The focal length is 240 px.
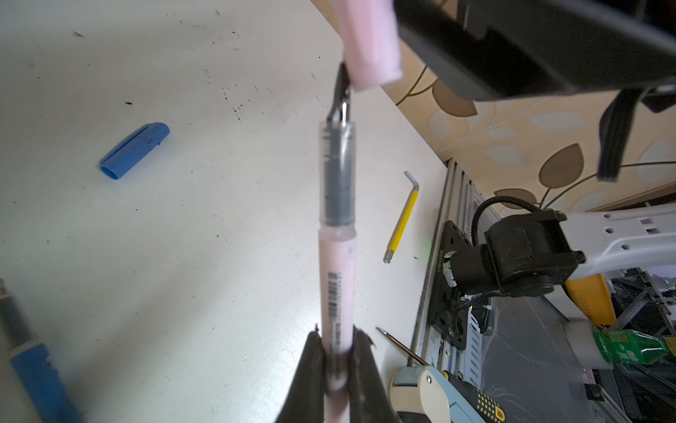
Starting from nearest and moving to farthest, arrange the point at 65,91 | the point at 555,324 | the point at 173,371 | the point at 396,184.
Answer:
the point at 173,371, the point at 65,91, the point at 396,184, the point at 555,324

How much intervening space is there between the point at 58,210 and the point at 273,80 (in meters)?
0.250

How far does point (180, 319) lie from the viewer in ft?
0.557

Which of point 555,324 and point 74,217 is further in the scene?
point 555,324

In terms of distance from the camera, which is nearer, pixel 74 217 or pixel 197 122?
pixel 74 217

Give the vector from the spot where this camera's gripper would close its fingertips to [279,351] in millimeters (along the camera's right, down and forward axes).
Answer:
(-49, 60, 105)

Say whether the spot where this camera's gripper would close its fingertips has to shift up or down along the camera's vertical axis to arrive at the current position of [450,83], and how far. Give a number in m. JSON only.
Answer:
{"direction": "up", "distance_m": 0.094}

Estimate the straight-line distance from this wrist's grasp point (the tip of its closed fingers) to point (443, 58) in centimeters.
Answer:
10.3

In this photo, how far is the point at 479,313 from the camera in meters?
0.388

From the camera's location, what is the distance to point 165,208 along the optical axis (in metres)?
0.190

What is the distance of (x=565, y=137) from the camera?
47.3cm

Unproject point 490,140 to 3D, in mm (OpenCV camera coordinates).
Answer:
(348, -149, 535)

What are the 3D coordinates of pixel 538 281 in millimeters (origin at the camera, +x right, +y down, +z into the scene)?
(229, 75, 268)

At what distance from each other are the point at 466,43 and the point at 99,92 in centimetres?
26.9

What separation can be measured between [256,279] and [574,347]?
0.764m

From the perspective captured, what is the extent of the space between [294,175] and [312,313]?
14.4 cm

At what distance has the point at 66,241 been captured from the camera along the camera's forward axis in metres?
0.152

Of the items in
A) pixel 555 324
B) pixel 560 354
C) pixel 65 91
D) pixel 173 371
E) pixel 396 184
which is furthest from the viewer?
pixel 555 324

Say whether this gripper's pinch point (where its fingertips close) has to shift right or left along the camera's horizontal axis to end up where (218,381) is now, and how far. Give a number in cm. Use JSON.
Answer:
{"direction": "left", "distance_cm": 8.5}

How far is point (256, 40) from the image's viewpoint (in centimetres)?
33.0

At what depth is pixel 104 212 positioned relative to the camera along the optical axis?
16.8cm

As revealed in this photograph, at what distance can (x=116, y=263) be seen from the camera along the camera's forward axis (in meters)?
0.161

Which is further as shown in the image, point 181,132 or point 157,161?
point 181,132

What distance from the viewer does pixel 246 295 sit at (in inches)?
7.91

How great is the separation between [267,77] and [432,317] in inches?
14.60

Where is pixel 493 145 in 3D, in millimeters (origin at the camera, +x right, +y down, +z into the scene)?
(355, -140, 538)

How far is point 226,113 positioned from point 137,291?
0.586ft
